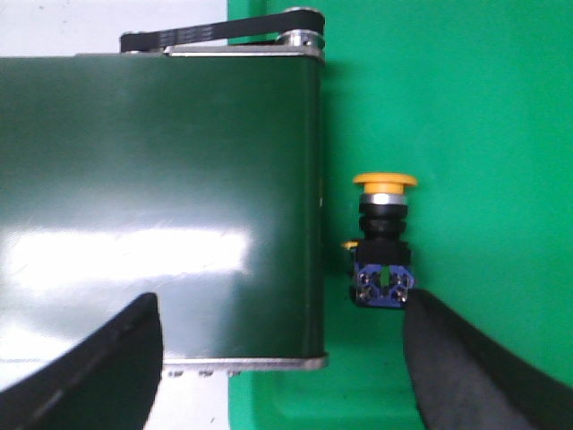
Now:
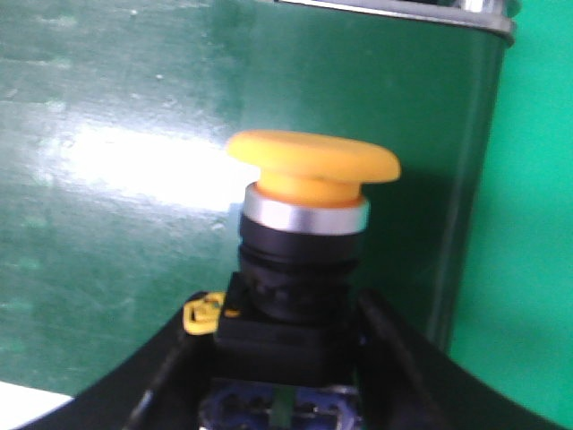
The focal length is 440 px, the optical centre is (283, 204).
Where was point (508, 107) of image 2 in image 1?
[353, 111]
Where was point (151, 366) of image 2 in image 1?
on the gripper
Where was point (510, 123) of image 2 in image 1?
[357, 122]
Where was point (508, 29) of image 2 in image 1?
[318, 54]
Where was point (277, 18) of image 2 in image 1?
[167, 67]
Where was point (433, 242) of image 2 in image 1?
[296, 195]
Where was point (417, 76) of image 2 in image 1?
[265, 90]
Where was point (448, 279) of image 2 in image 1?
[310, 219]
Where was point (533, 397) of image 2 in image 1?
hidden
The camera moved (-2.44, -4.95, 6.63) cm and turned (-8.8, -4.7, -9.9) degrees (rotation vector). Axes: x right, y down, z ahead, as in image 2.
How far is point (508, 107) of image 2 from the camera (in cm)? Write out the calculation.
In image 1: (353, 111)
Lens distortion: small
With the camera's turn undone = (353, 111) rotated by (8.8, 4.7, 9.9) degrees = (417, 53)
Disparity in x = 417 - 508 = -91 px
Pixels from centre = 417 - 283 = 134 px
Depth = (focal length · move right - pixels from centre · move ahead) / disparity = (440 · (-2.44) - 134 · 6.63) / (-91) = (-1073.6 - 888.42) / (-91) = -1962.02 / (-91) = 21.6 cm
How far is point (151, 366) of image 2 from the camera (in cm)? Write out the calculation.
In image 1: it moves with the camera, so can't triangulate
Depth ≈ 8.1 cm
